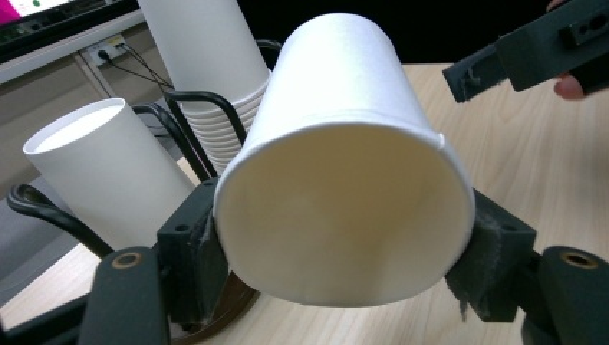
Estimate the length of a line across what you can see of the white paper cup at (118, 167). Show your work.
Physical span: about 5.5 cm
Opposite edges: (71, 208), (154, 138)
Apparent span = sqrt((154 - 71)^2 + (208 - 138)^2) = 109 px
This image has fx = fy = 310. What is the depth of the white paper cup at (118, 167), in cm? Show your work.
Depth = focal length * physical span / apparent span = 310 * 5.5 / 109 = 15.6 cm
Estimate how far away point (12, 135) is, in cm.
117.7
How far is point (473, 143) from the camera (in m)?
0.28
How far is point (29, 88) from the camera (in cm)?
118.0
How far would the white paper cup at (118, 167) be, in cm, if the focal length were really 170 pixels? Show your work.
Depth = focal length * physical span / apparent span = 170 * 5.5 / 109 = 8.6 cm
